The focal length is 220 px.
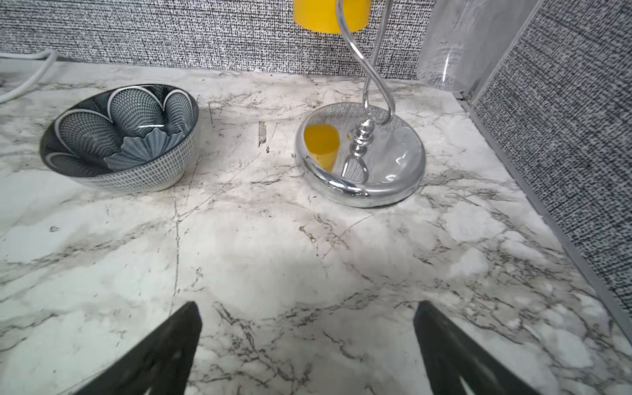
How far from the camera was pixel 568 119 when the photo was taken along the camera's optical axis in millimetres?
237

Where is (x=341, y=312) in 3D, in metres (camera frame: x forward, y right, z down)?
(0.161, 0.024, 0.082)

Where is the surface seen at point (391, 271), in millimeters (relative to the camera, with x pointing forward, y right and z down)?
(180, 68, 60)

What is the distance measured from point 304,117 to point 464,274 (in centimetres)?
24.4

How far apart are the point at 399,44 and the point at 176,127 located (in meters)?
0.329

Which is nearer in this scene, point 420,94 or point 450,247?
point 450,247

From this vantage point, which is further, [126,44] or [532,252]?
[126,44]

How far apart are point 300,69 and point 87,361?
380 mm

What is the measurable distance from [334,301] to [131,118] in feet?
0.834

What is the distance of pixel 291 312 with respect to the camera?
0.523 ft

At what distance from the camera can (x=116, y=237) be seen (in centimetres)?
18.7

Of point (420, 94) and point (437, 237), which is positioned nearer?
point (437, 237)

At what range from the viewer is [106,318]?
152mm

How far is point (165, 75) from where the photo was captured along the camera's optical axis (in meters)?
0.368

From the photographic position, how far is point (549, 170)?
0.797 feet

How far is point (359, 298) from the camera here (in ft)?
0.547

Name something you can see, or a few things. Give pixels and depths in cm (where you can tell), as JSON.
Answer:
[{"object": "patterned bowl", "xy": [119, 136], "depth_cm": 22.1}, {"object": "chrome glass rack", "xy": [359, 154]}]

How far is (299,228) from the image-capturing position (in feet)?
0.654
